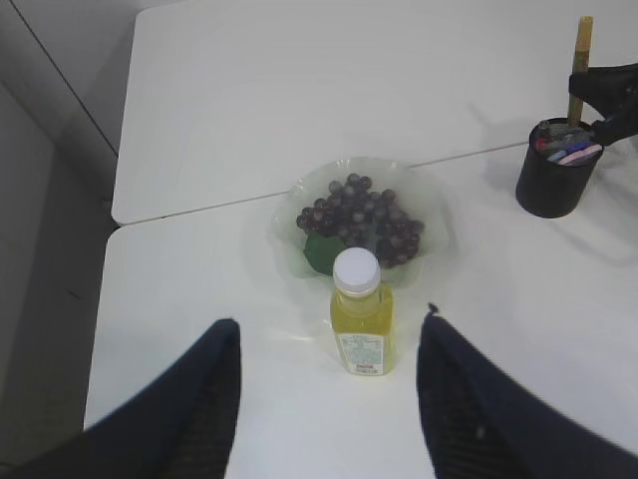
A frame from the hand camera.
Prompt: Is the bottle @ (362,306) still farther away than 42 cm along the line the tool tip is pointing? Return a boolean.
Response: False

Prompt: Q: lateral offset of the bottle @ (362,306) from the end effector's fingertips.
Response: 3.4 cm right

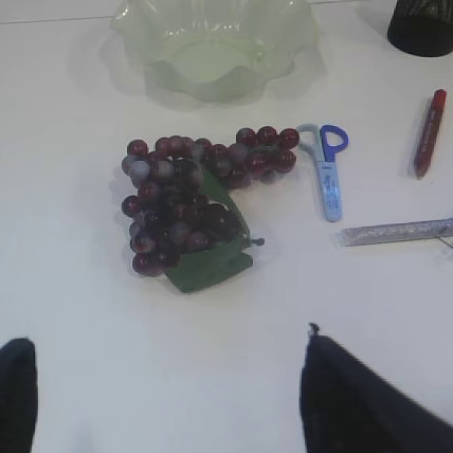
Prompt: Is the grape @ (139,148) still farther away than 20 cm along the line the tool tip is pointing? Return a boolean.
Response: True

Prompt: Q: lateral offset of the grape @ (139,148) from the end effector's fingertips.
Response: 2.2 cm left

